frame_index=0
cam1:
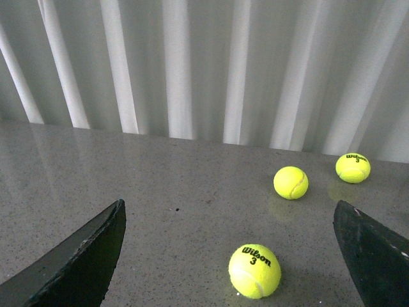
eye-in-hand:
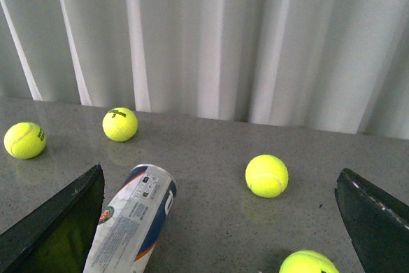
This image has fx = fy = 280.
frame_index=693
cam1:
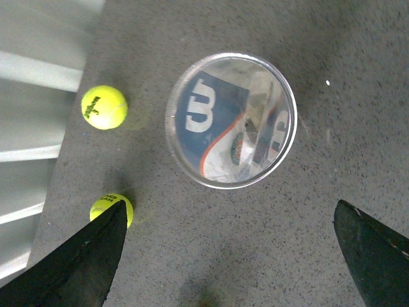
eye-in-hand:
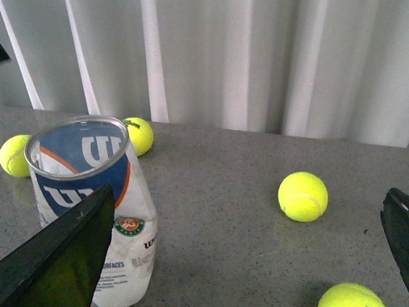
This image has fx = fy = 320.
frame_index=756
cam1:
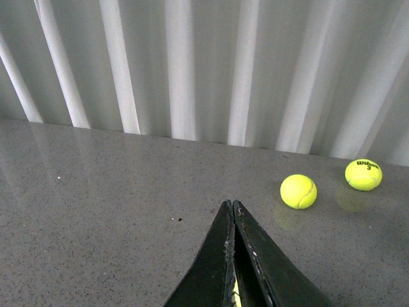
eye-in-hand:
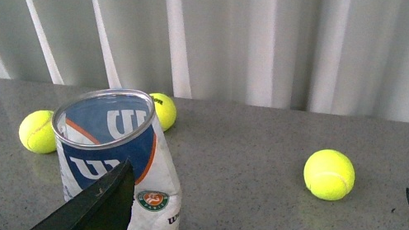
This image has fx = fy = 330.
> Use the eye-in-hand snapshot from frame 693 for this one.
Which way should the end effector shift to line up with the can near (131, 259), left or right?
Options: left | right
left
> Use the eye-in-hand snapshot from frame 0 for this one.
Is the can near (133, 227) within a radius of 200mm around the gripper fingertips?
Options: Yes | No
No
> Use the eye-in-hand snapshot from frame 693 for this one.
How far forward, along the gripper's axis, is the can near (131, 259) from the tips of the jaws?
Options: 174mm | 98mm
98mm
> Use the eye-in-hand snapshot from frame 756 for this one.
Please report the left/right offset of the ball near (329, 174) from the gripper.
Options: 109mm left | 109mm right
109mm right
